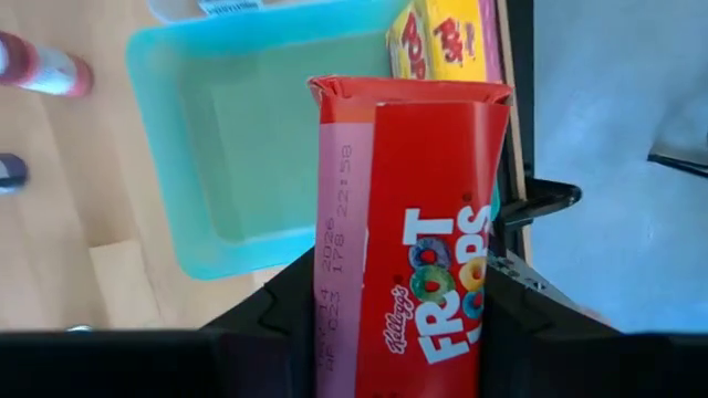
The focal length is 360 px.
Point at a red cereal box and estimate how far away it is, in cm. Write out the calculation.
Location: (412, 132)
Edges: (318, 237), (487, 237)
Apparent size = 487 - 318 = 169 px
Physical size ≈ 3.2 cm
Distance from the camera = focal length · physical size / apparent size = 360 · 3.2 / 169 = 6.8 cm
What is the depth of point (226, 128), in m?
0.323
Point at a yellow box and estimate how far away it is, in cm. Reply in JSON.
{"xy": [440, 37], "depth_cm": 20.5}
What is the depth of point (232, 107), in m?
0.321
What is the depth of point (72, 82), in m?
0.285
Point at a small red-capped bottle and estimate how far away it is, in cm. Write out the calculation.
Location: (40, 70)
Edges: (35, 90), (49, 48)
Apparent size = √((49 - 35)² + (90 - 48)²) = 44 px
Physical size ≈ 3.2 cm
Distance from the camera = focal length · physical size / apparent size = 360 · 3.2 / 44 = 26.2 cm
